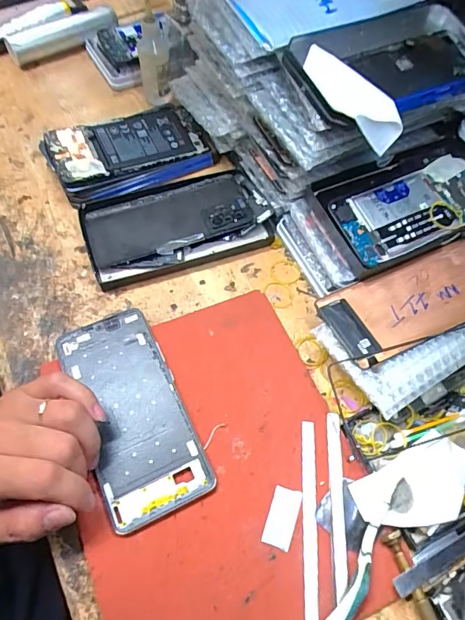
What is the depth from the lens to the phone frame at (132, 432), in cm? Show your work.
Edges: (91, 323), (168, 513)
Actual span parallel to the image plane ≈ 15.8 cm
Apparent span = sqrt((168 - 91)^2 + (513 - 323)^2) = 205 px
Focal length ≈ 430 px
Distance = focal length * actual span / apparent span = 430 * 15.8 / 205 = 33.1 cm
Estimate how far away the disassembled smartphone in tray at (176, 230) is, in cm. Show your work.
Edges: (87, 253), (267, 202)
Actual span parallel to the image plane ≈ 18.6 cm
Apparent span = sqrt((267 - 87)^2 + (253 - 202)^2) = 187 px
Distance = focal length * actual span / apparent span = 430 * 18.6 / 187 = 42.8 cm
